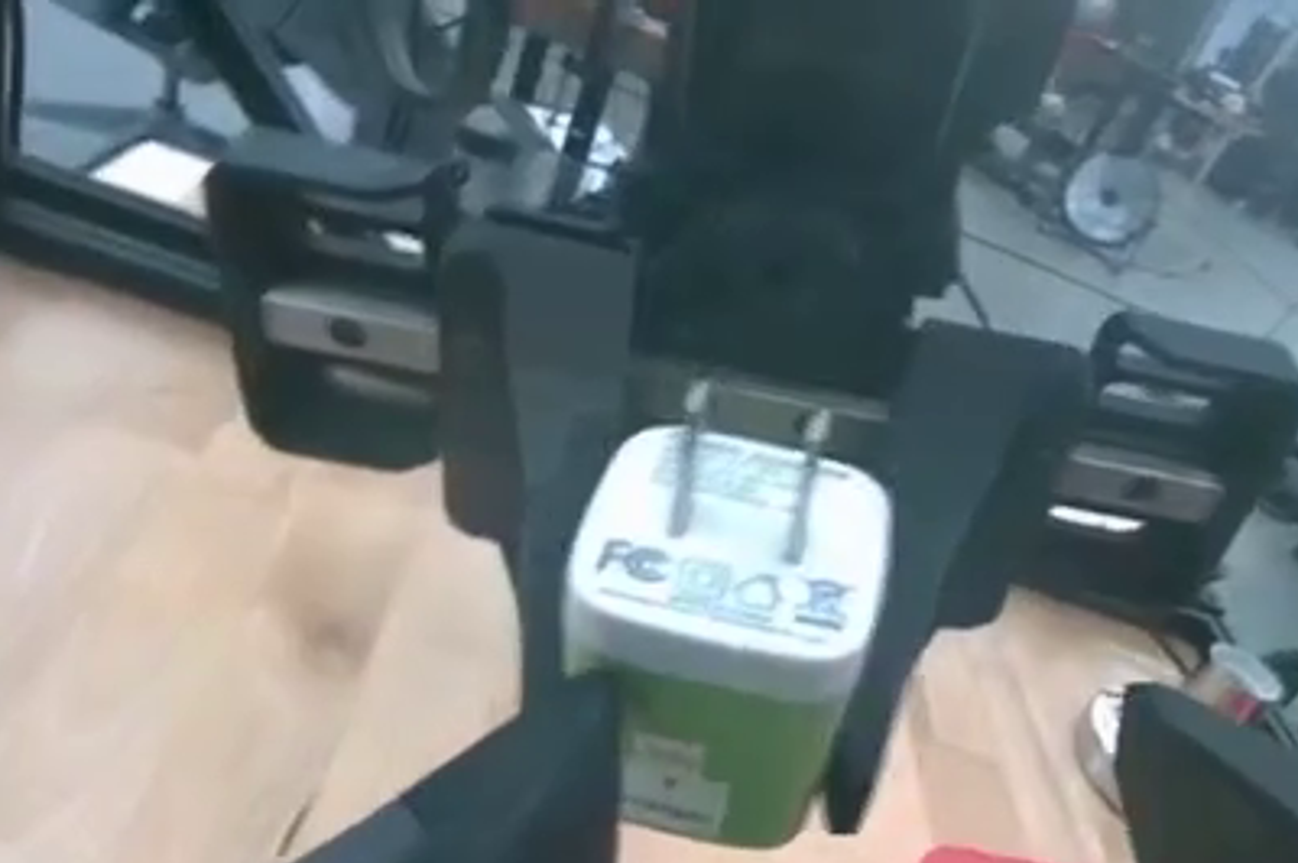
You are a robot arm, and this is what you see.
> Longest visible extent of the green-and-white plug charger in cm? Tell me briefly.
Roughly 4.7cm at its longest.
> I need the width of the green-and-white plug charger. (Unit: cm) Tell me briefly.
Just about 3.1cm.
